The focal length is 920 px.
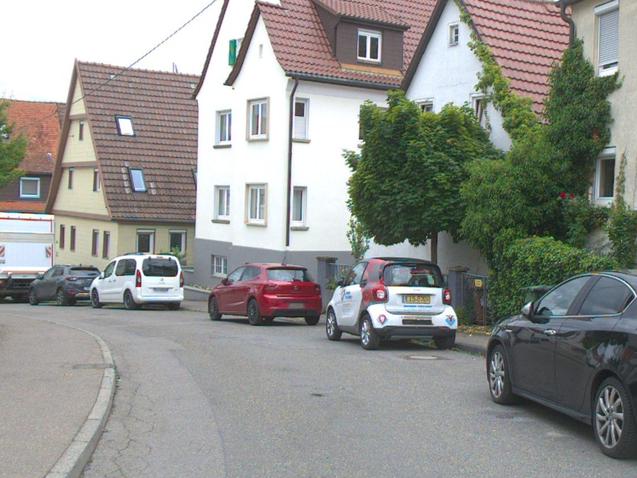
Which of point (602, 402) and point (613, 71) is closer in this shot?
point (602, 402)

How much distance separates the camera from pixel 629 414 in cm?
691

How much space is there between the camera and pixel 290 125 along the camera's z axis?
31.0m

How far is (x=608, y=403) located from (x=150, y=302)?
2448 centimetres

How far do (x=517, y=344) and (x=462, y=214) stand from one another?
11640 mm

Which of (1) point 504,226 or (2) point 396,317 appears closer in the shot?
(2) point 396,317

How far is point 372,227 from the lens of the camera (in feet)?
75.3

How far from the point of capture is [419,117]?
21.0 metres

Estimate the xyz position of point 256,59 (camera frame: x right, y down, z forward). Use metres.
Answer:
(-2.18, -6.05, 32.62)

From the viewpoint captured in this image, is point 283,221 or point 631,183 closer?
point 631,183

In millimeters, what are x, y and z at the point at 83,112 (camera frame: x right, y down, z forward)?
(-10916, -5594, 43601)

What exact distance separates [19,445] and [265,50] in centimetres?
2642

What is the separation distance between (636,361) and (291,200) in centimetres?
2459

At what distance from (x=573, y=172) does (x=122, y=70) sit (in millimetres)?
31281

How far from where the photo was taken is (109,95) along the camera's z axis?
43.8 meters

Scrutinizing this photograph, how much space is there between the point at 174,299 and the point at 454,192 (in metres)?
12.8

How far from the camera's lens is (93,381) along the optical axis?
410 inches

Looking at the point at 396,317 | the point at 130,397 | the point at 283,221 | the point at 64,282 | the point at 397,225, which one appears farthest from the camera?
the point at 64,282

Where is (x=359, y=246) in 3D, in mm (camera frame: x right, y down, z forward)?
(1194, 214, 26196)

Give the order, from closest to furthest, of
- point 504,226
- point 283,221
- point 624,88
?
point 624,88 → point 504,226 → point 283,221

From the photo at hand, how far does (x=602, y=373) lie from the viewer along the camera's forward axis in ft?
24.2

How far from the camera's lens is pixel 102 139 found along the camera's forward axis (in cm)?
4223

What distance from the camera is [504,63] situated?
22.9m
